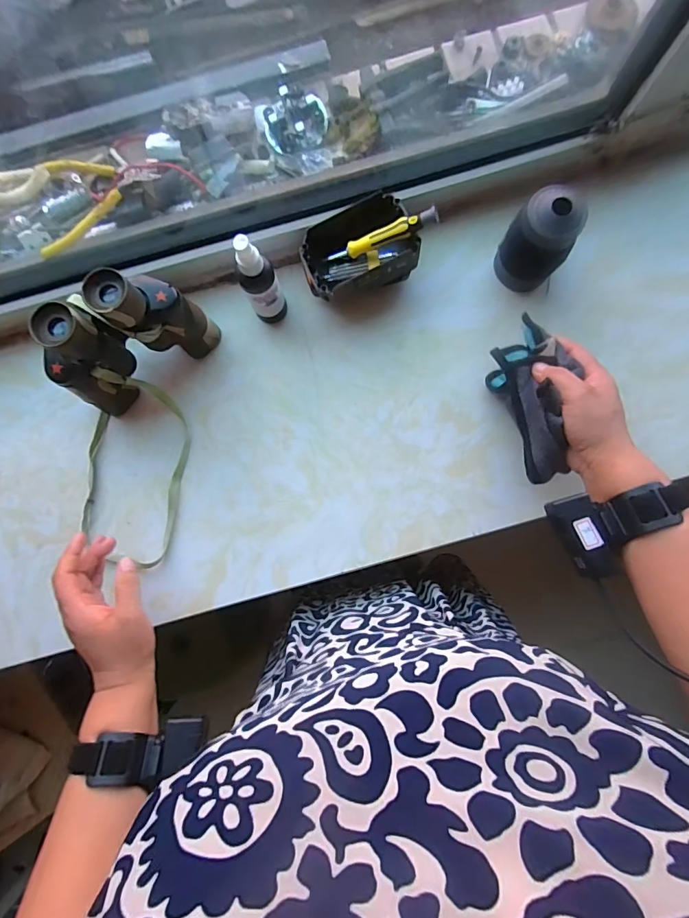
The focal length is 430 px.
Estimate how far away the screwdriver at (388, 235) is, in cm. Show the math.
Opposite edges: (328, 261), (437, 211)
Actual size parallel to the image plane ~ 12.5 cm
Size in pixels = sqrt((437 - 328)**2 + (261 - 211)**2) = 120 px
Distance = focal length * actual size / size in pixels = 430 * 12.5 / 120 = 44.8 cm
